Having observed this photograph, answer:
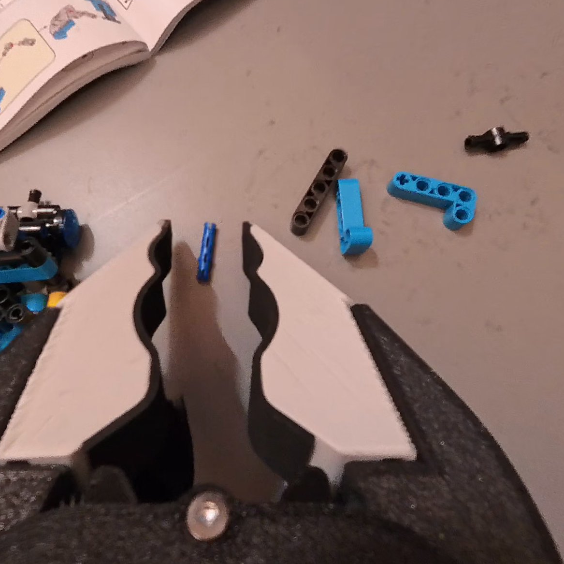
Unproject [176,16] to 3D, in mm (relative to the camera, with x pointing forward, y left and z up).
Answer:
(170, 50, 125)

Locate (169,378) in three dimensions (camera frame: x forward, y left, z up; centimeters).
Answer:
(14.5, 4.4, -3.6)

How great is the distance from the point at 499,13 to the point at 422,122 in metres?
0.072

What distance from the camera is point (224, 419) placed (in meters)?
0.143

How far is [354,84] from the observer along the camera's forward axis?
0.183 m

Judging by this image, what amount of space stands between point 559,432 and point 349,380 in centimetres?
11.4

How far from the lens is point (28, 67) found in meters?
0.149

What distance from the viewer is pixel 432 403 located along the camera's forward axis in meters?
0.078

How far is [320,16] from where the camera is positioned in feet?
0.624

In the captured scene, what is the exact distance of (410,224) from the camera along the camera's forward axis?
16.9 centimetres

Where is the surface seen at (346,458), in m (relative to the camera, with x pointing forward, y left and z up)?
(0.067, -0.009, -0.028)

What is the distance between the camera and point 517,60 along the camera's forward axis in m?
0.192

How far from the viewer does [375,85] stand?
0.183 meters

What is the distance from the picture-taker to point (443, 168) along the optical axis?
0.176 meters
